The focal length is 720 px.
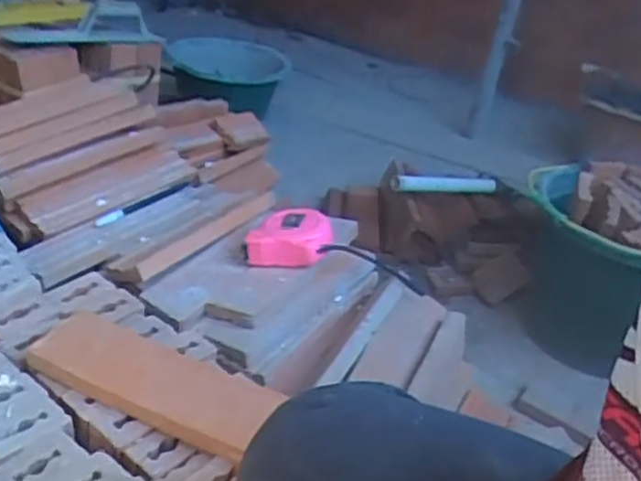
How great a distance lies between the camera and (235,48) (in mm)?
1501

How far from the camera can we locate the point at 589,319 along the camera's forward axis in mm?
1106

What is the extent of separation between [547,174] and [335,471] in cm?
83.2

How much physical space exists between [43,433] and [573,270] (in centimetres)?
88.1

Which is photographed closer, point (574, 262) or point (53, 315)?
point (53, 315)

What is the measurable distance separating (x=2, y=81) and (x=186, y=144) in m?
0.387

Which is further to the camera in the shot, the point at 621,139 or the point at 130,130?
the point at 621,139

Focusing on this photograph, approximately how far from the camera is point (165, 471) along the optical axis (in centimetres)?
52.5

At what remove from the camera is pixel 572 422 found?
0.925 metres

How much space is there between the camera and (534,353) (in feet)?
3.514

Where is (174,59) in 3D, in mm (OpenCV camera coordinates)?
(-295, -364, 1430)

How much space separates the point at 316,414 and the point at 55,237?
0.547 metres

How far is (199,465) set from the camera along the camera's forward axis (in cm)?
53.0

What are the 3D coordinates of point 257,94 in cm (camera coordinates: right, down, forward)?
(-12.5, -28.9, 141.2)

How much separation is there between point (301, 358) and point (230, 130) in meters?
0.556

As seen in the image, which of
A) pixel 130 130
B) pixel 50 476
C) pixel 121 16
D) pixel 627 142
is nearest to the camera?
pixel 50 476

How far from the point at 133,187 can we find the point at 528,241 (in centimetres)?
65.4

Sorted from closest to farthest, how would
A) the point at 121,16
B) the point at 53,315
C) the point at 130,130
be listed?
1. the point at 53,315
2. the point at 130,130
3. the point at 121,16

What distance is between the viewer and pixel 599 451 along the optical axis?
26.9cm

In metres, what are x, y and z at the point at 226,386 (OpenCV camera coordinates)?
(-0.076, 0.117, 0.572)

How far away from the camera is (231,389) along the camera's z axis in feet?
1.872

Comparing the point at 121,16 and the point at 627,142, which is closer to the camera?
the point at 121,16

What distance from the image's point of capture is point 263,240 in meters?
0.775
